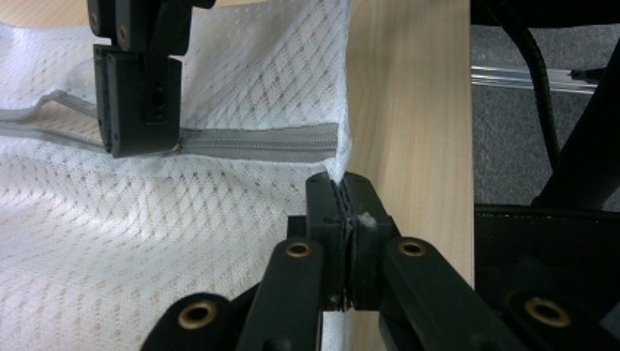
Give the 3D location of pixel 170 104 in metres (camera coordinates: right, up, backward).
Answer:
(-0.055, 0.028, -0.124)

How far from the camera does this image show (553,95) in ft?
3.240

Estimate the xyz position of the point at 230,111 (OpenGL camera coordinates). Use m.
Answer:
(-0.040, 0.032, -0.157)

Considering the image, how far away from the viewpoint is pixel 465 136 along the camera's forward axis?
14.9cm

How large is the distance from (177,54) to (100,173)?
7.6 centimetres

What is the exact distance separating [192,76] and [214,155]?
56 millimetres

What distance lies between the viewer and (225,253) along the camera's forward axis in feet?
0.356

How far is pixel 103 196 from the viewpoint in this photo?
148 mm

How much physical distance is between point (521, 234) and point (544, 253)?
0.020m

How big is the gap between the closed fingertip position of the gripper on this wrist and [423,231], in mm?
40

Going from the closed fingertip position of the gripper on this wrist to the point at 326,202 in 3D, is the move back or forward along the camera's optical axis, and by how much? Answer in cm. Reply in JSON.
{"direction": "back", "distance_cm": 2.6}

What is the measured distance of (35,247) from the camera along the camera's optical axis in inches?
5.33

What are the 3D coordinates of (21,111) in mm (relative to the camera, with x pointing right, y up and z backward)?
(-164, 36, -179)

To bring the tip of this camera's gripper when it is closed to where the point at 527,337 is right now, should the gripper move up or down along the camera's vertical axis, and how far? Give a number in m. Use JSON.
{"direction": "down", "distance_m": 0.019}

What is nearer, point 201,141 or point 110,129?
point 110,129

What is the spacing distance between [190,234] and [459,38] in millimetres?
180

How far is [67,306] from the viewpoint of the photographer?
117 mm

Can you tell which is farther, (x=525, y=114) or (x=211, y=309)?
(x=525, y=114)

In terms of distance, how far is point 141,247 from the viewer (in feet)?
0.443

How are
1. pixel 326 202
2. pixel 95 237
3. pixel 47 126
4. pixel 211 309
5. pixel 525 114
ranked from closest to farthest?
pixel 211 309, pixel 326 202, pixel 95 237, pixel 47 126, pixel 525 114

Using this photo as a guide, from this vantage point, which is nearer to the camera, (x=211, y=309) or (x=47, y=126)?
(x=211, y=309)

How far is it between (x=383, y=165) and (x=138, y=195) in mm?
114

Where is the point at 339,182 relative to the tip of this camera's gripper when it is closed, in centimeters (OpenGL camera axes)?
(0.0, 0.5, 0.9)

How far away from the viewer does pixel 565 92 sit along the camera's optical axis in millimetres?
988

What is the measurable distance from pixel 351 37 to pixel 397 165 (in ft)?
0.315

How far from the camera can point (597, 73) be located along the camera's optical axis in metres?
1.001

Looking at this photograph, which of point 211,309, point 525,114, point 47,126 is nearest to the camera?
point 211,309
